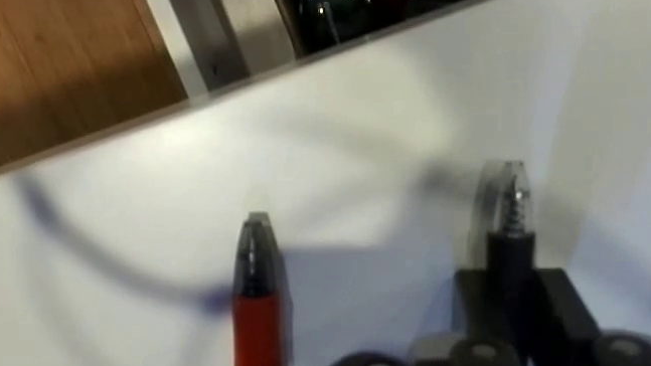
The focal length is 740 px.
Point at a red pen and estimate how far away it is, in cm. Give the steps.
Pixel: (258, 355)
Opposite edges: (233, 321), (282, 319)
Apparent size = √((282 − 233)² + (321 − 319)²) = 49 px
Actual size ≈ 1.0 cm
Depth = focal length × actual size ÷ apparent size = 740 × 1.0 ÷ 49 = 15.1 cm
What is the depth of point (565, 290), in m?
0.15
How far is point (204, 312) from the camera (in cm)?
16.8
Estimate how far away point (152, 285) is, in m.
0.17
